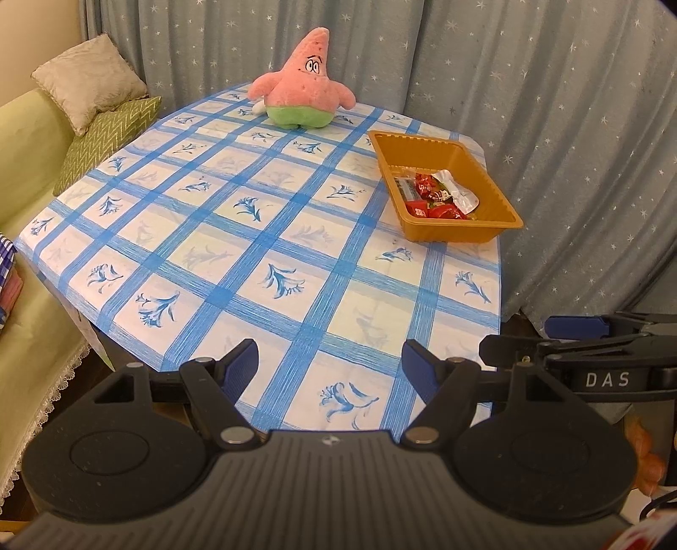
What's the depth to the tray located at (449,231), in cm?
45.2
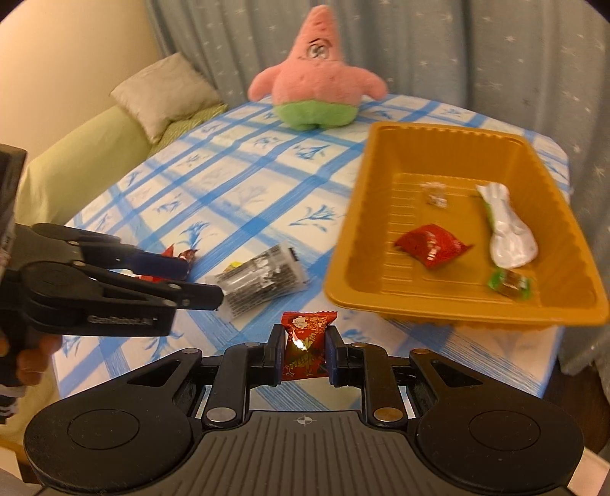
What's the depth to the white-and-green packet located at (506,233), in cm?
23.0
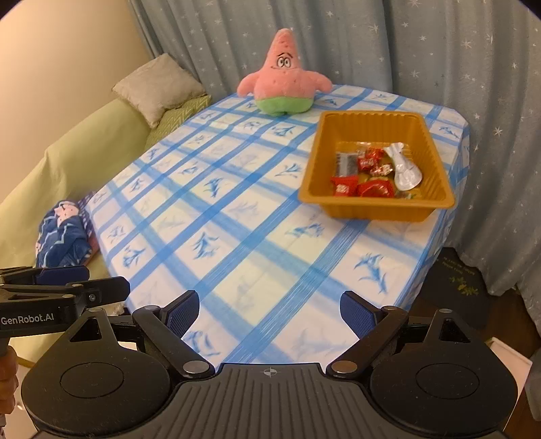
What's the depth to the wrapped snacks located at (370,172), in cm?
41.5
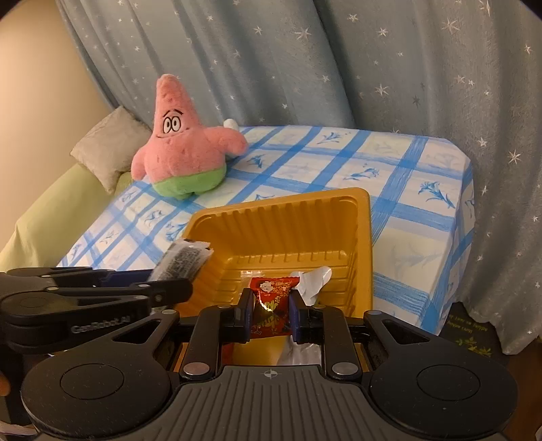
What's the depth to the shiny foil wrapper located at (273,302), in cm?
13.6
